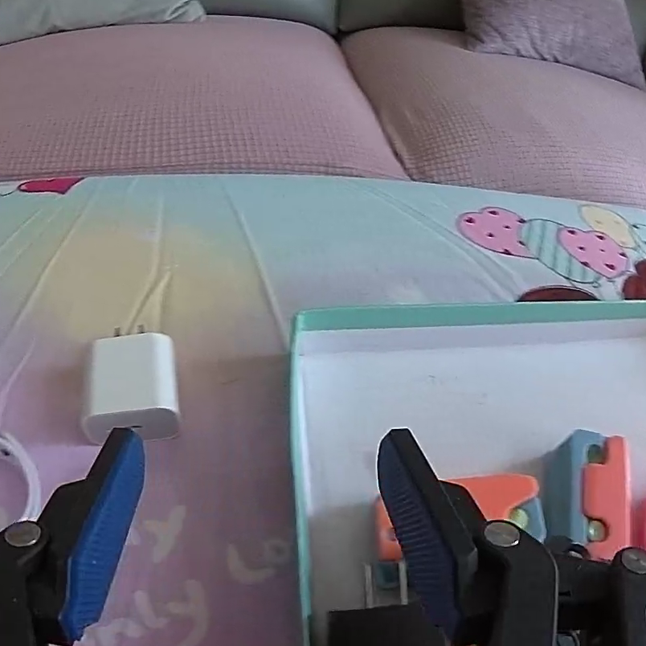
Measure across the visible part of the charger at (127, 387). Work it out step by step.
Real span ≈ 4.0 cm
Edge pixels: (85, 391), (176, 383)
Span in the image = √((176 - 85)² + (391 - 383)²) = 91 px
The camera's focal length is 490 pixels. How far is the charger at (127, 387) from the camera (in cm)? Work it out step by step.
Distance from the camera = focal length · real span / span in the image = 490 · 4.0 / 91 = 21.5 cm
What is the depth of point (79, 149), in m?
0.403
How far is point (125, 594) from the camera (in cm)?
16.7
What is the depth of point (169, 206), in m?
0.327
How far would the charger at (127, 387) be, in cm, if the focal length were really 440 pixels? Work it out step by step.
Distance from the camera = focal length · real span / span in the image = 440 · 4.0 / 91 = 19.3 cm
